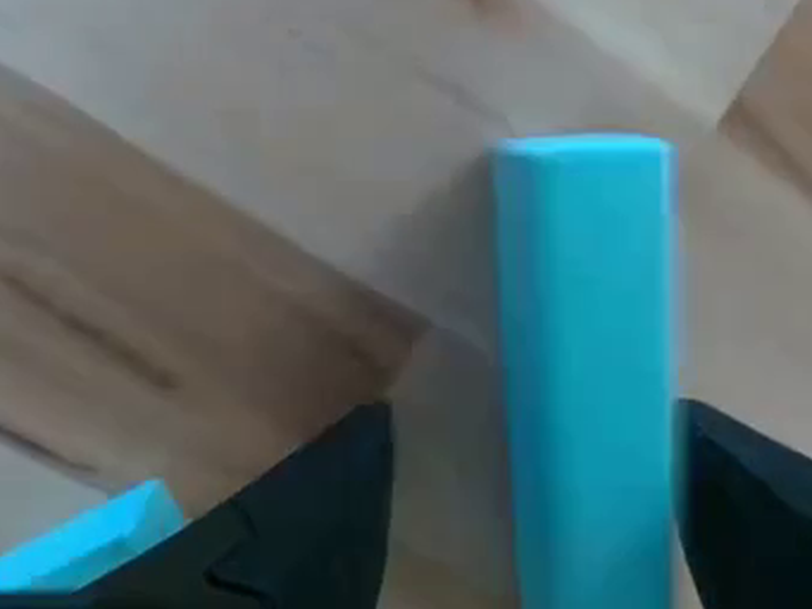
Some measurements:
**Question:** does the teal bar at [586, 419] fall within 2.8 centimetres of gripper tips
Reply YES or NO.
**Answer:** YES

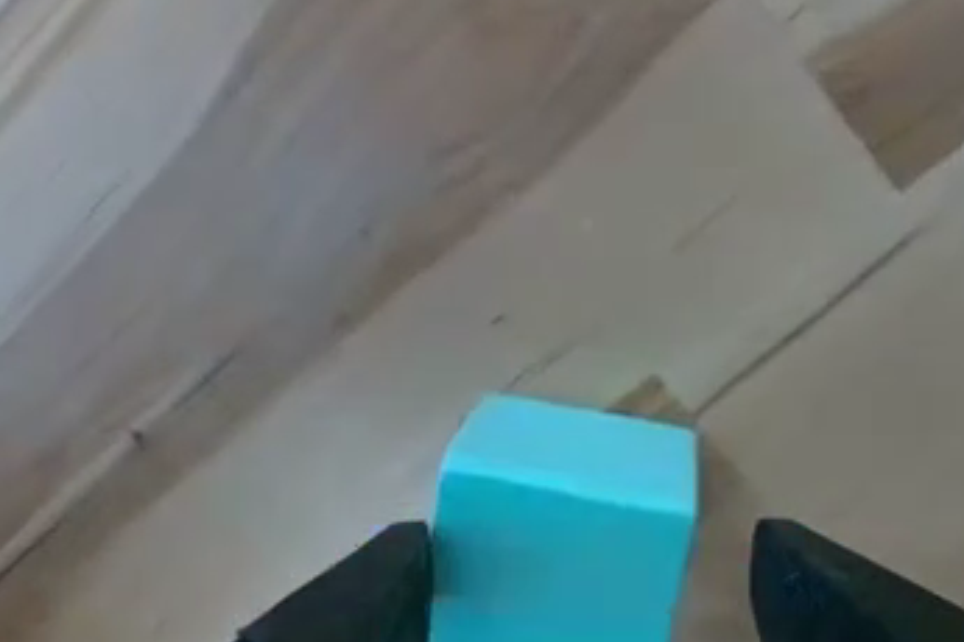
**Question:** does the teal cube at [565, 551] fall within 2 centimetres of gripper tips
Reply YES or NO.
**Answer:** YES

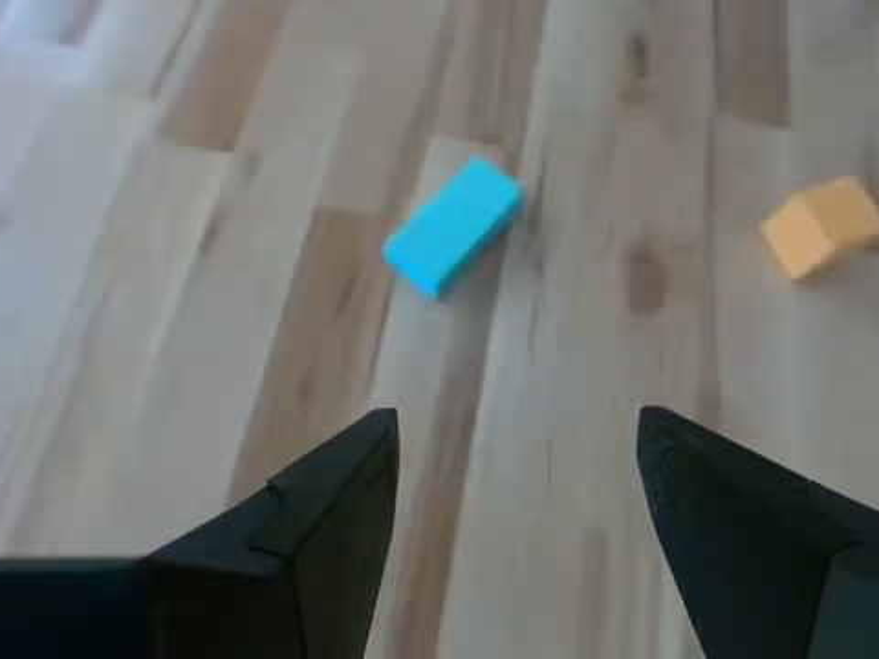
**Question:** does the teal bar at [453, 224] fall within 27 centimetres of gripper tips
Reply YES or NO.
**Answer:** YES

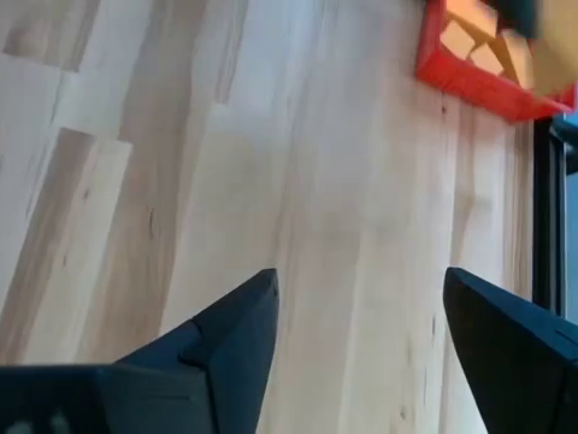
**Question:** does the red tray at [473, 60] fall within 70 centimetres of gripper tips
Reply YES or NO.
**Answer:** YES

